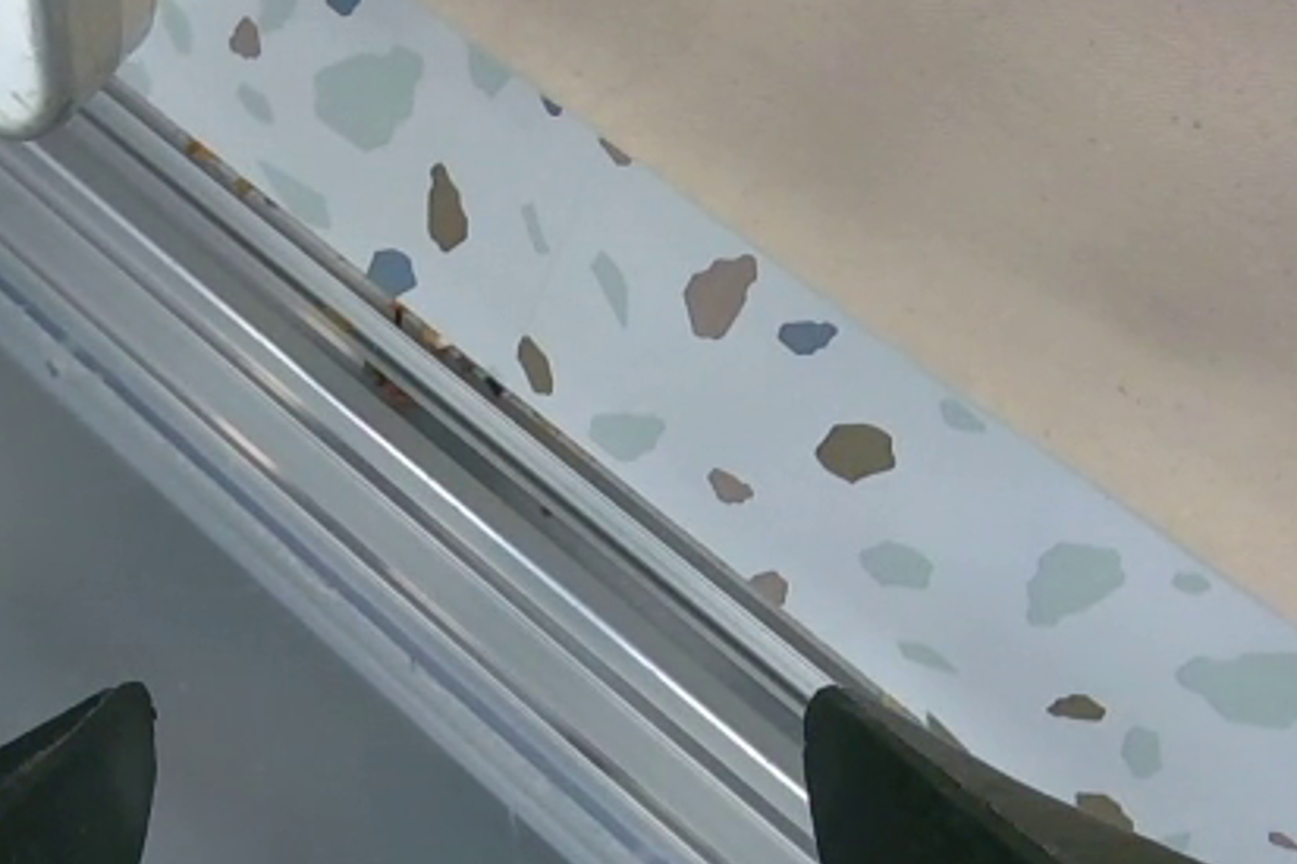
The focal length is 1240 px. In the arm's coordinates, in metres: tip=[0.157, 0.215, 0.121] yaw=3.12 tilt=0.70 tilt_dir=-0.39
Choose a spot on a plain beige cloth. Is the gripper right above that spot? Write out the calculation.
Plain beige cloth: at (1081, 80)
Where the gripper would land: (875, 361)
Gap right in the picture: about 0.023 m
Gap up in the picture: about 0.055 m
Picture right, in the arm's axes = (cos(yaw), sin(yaw)) = (cos(3.12), sin(3.12)) = (-1.000, 0.022)
Picture up, in the arm's axes = (-sin(yaw), cos(yaw)) = (-0.022, -1.000)
Move = gap right * picture right + gap up * picture up = 0.023 * (-1.000, 0.022) + 0.055 * (-0.022, -1.000) = (-0.024, -0.054) m
Target = tip + move = (0.157, 0.215) + (-0.024, -0.054) = (0.133, 0.161) m
Length of the move = sqrt((-0.024)^2 + (-0.054)^2) = 0.059 m
Lined up (within 0.02 m)? 0.059 >= 0.02, so no
